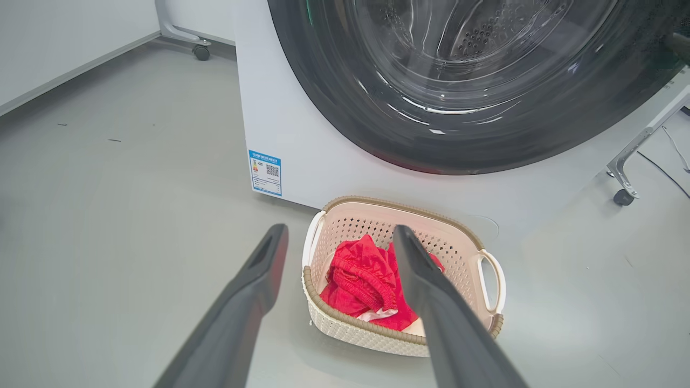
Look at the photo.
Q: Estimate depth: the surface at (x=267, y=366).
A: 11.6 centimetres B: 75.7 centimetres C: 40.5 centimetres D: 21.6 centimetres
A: C
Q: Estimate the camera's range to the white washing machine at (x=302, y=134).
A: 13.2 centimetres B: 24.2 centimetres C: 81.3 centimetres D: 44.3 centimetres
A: D
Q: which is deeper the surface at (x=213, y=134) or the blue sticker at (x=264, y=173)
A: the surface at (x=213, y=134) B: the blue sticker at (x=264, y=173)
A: A
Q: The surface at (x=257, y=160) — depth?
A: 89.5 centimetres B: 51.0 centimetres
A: B
